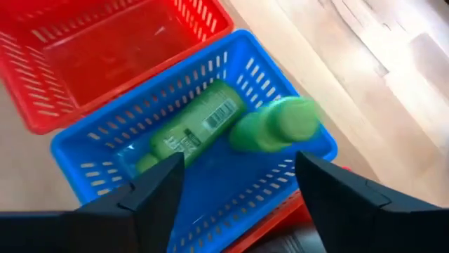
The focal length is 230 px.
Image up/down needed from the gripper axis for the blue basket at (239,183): down
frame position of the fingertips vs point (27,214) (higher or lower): higher
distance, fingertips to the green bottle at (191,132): 0.076 m
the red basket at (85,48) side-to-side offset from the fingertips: 0.140 m left
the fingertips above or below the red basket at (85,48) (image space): below
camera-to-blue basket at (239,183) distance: 0.197 m
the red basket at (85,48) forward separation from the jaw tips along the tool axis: 0.126 m
